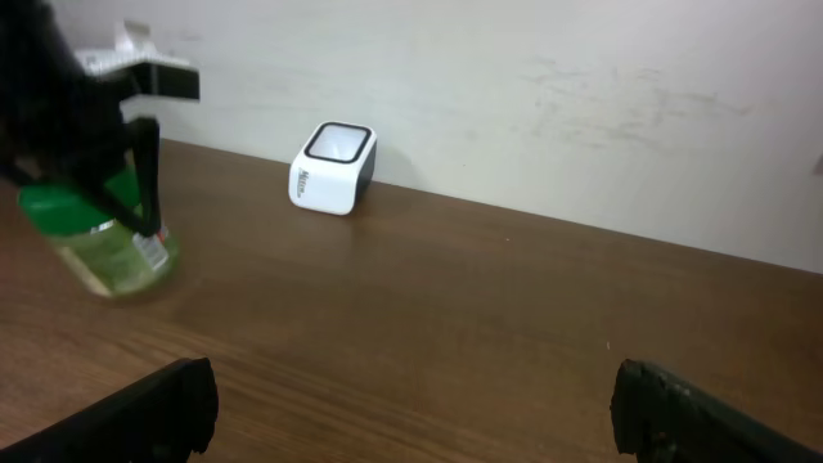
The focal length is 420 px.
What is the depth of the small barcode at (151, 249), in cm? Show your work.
Real size ≈ 2.5 cm
Endpoints: (142, 236), (162, 264)
Size in pixels = √((162 − 142)² + (264 − 236)²) = 34 px
Distance = focal length × real size ÷ size in pixels = 420 × 2.5 ÷ 34 = 30.9 cm
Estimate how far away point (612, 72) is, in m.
0.514
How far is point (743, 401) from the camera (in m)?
0.336
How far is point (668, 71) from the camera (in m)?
0.499
